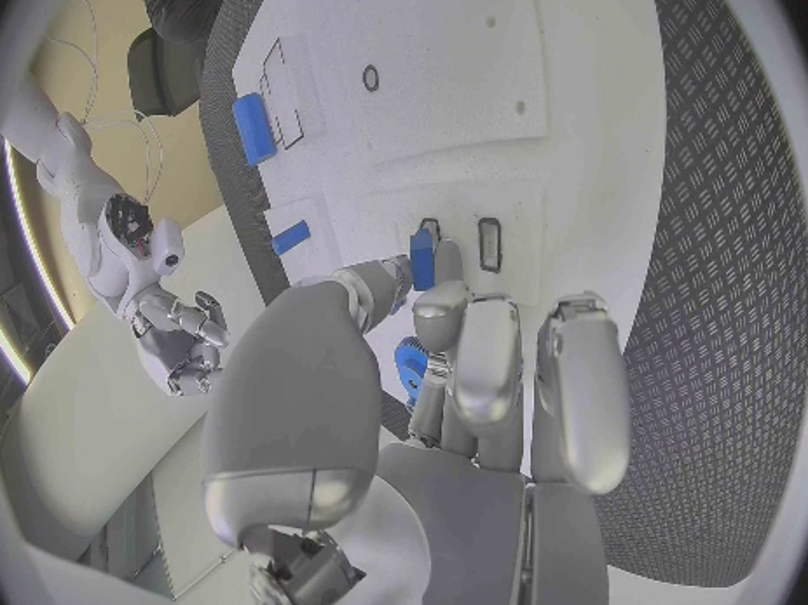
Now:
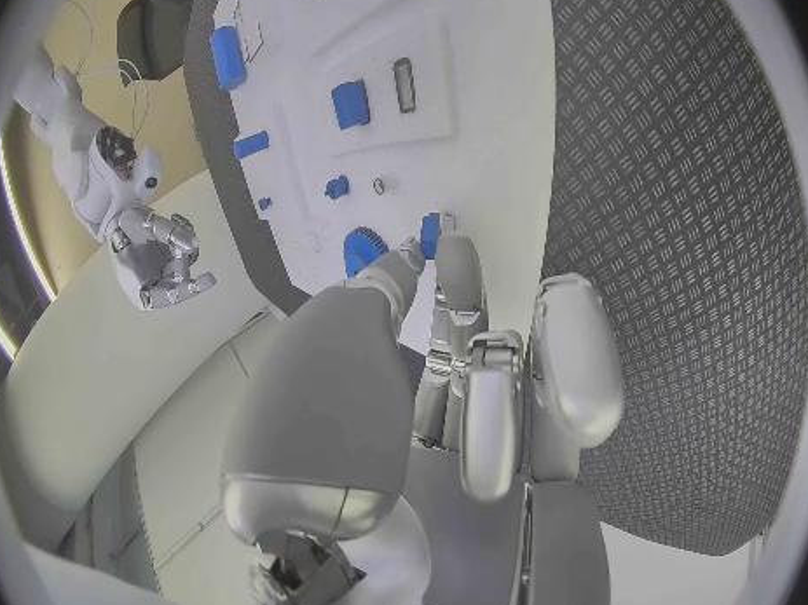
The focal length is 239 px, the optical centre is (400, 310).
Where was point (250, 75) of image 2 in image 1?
[284, 159]
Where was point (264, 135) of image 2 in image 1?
[303, 225]
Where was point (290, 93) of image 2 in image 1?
[337, 194]
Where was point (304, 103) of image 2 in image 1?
[355, 212]
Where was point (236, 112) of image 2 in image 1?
[266, 187]
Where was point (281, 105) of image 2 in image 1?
[325, 202]
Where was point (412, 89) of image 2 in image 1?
[499, 253]
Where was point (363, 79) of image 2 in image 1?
[437, 218]
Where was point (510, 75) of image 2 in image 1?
[603, 264]
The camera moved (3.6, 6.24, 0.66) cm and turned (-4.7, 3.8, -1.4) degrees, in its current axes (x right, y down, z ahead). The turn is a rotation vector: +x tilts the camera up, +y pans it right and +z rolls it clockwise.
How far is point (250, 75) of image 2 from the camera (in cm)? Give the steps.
Same point in image 1: (284, 159)
Lens distortion: too large to triangulate
Depth: about 18.3 cm
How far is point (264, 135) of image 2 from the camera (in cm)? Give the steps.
Same point in image 1: (303, 225)
Lens distortion: too large to triangulate
Depth: about 19.5 cm
